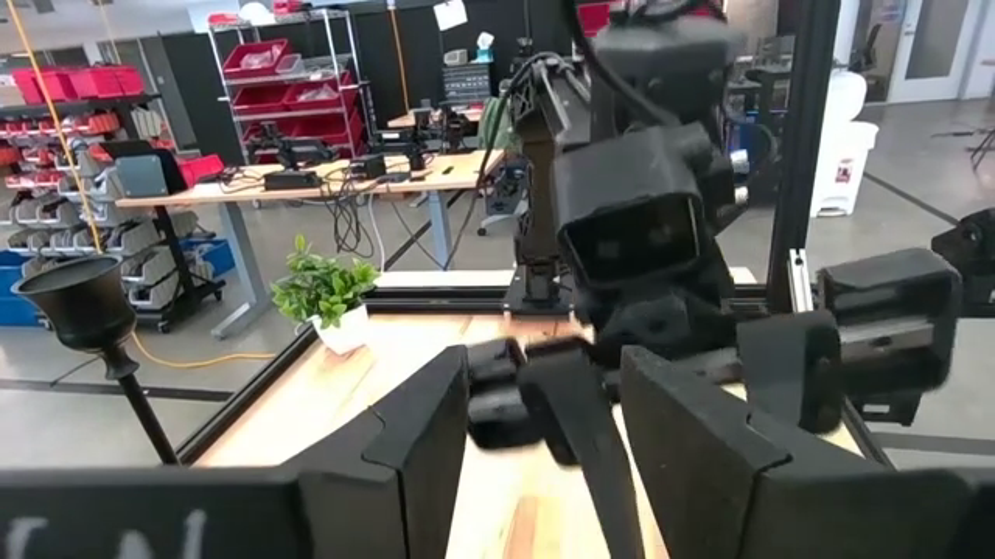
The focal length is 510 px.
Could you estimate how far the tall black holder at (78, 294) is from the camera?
About 17.9 centimeters.
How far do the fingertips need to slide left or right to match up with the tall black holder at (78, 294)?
16.3 centimeters left.
